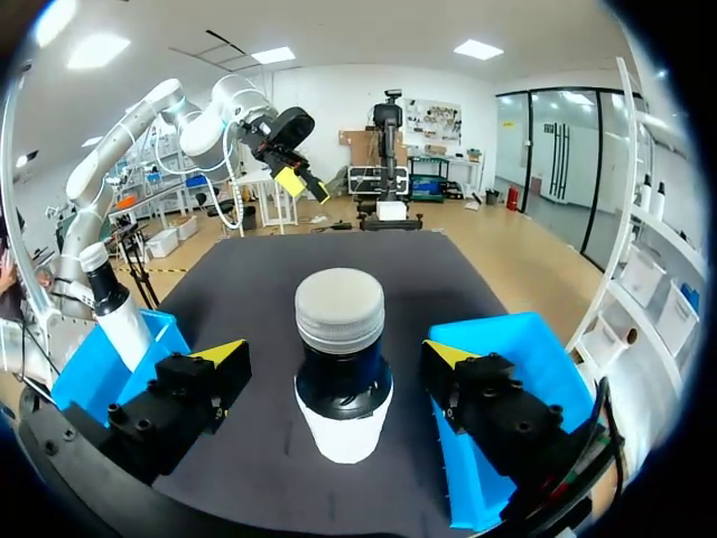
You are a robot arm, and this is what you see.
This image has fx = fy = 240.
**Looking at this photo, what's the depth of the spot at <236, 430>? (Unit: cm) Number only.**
19.6

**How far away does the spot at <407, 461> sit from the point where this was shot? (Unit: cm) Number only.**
16.8

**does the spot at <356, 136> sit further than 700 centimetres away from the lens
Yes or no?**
No

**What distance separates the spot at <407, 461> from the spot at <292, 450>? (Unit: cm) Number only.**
11.7

